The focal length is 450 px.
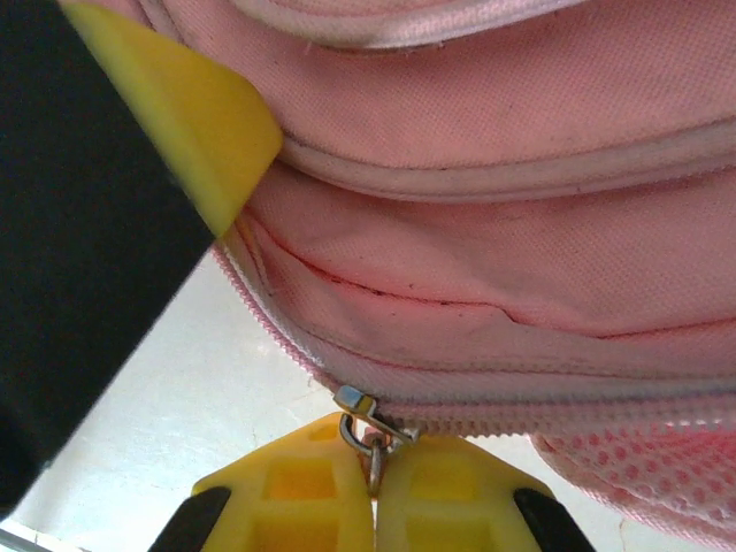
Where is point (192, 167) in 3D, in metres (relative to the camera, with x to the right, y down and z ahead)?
(-0.024, -0.015, 0.063)

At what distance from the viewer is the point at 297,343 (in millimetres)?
84

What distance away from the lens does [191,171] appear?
6.3 cm

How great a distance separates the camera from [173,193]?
61 millimetres

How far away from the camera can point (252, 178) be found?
0.238 ft

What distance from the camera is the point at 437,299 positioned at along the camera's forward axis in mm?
88

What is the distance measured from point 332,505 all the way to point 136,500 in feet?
0.689

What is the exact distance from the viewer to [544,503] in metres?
0.060

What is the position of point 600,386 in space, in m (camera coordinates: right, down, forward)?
(0.038, 0.018, 0.072)

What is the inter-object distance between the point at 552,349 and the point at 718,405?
2.5cm

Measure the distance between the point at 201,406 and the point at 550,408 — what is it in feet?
0.558

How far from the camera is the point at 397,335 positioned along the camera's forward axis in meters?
0.083

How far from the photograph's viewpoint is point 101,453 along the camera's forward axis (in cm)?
22.2

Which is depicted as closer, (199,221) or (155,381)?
(199,221)

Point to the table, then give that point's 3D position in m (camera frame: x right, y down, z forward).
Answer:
(160,391), at (-0.094, 0.053, 0.206)

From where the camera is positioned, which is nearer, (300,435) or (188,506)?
(188,506)

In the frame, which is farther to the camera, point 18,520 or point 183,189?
point 18,520
